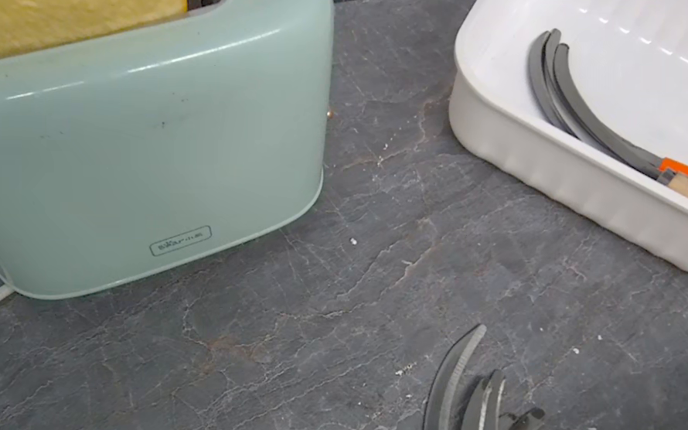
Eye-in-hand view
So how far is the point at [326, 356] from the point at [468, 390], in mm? 99mm.
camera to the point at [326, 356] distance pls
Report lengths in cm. 34.2cm.
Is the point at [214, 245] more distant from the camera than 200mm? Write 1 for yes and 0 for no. 1
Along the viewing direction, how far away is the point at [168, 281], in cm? 35.8cm.
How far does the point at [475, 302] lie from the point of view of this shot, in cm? 37.6cm.
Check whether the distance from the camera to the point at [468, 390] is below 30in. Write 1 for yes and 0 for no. 1
